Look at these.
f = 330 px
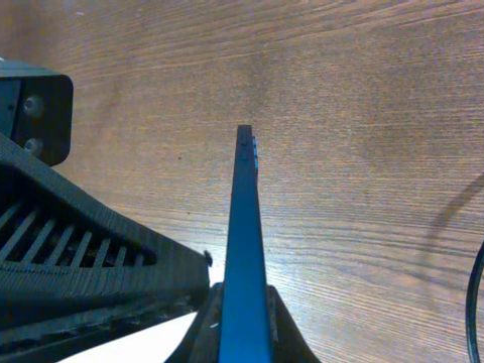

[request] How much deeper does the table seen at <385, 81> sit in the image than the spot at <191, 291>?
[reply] about 12.3 cm
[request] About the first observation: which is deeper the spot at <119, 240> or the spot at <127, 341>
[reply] the spot at <127, 341>
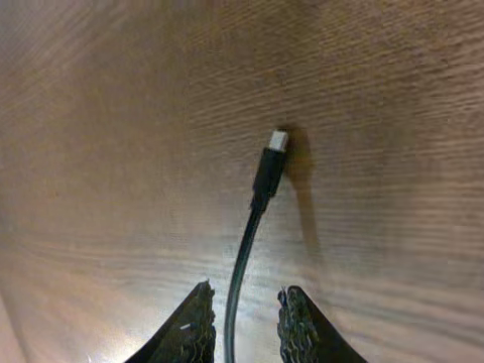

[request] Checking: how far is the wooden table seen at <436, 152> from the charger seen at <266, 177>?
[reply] about 5.8 cm
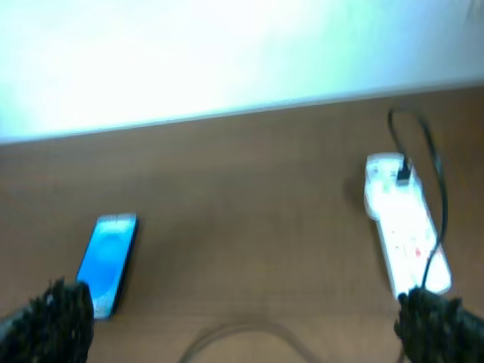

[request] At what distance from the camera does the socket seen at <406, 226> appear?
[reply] about 41.9 cm
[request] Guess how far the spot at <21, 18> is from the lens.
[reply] about 55.2 cm
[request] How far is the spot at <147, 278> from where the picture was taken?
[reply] about 47.3 cm
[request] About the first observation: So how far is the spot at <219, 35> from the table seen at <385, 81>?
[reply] about 15.1 cm
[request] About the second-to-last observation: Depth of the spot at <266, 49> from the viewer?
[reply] about 12.5 cm
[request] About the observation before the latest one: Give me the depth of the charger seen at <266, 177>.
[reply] about 12.7 cm
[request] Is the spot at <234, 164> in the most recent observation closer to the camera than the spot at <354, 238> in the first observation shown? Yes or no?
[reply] no
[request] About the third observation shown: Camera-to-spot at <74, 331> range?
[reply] about 8.7 cm
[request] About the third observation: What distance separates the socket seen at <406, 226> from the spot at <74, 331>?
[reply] about 42.1 cm
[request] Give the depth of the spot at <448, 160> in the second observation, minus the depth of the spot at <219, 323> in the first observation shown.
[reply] 2.5 cm
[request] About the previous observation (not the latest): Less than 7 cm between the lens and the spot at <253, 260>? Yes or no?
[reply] no
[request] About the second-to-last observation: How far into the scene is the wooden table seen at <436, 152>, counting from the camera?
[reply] about 9.5 cm
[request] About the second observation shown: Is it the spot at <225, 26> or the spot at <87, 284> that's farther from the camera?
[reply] the spot at <87, 284>
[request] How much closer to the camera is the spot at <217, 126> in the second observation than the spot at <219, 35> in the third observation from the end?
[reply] 13.4 cm
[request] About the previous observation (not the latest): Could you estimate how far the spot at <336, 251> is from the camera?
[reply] about 12.7 cm
